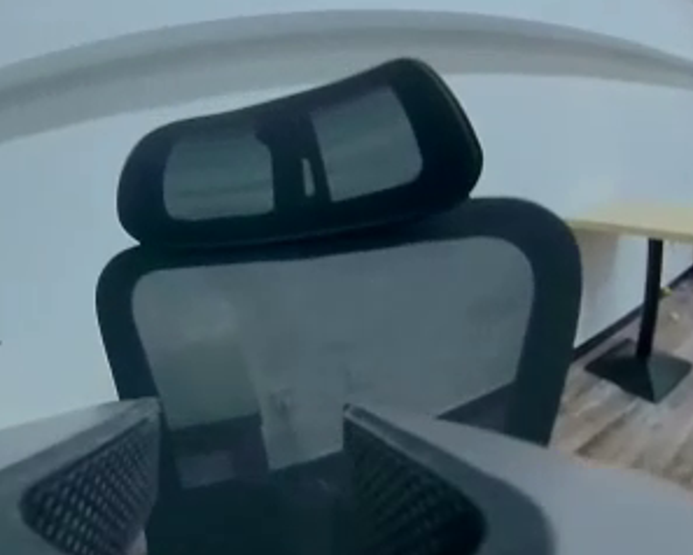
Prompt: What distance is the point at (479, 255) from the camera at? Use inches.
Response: around 12.8 in

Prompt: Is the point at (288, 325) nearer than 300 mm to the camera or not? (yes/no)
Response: no

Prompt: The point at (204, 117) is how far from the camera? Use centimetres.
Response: around 35.4 cm

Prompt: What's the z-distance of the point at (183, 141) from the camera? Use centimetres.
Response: around 34.0 cm

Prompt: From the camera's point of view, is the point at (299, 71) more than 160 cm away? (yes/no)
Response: no

